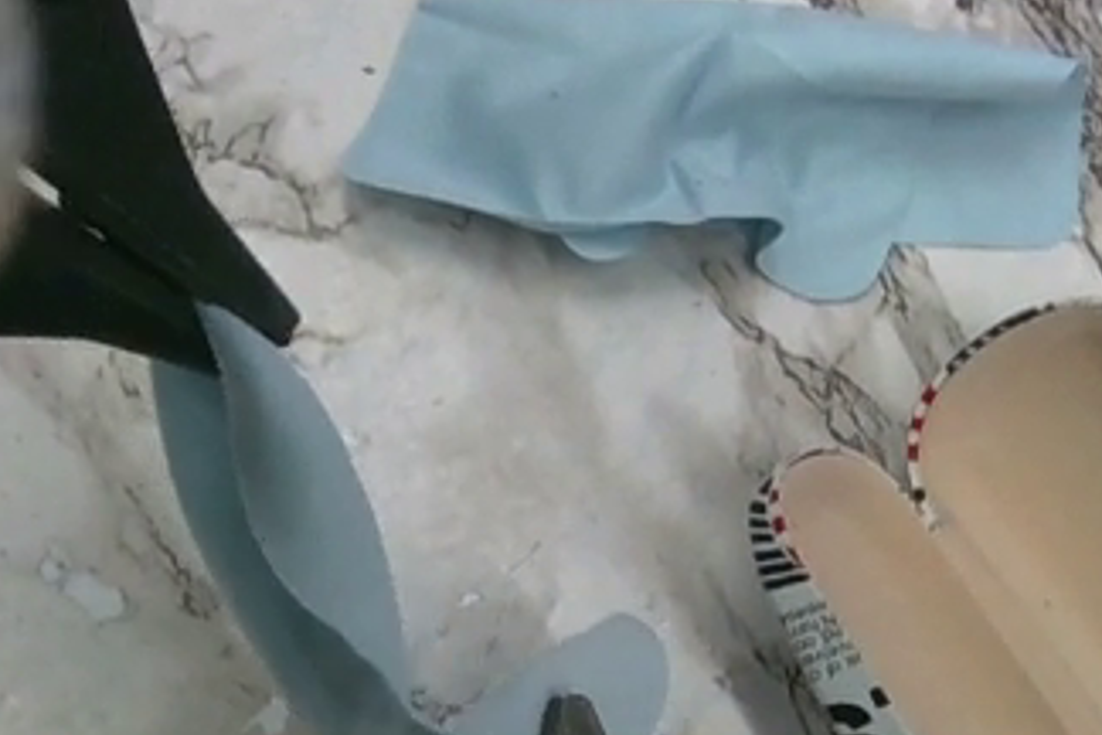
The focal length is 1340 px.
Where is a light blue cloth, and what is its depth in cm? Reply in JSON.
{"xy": [583, 117], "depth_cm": 26.9}
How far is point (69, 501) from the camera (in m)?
0.262
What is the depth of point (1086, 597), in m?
0.267
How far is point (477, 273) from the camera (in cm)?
27.9
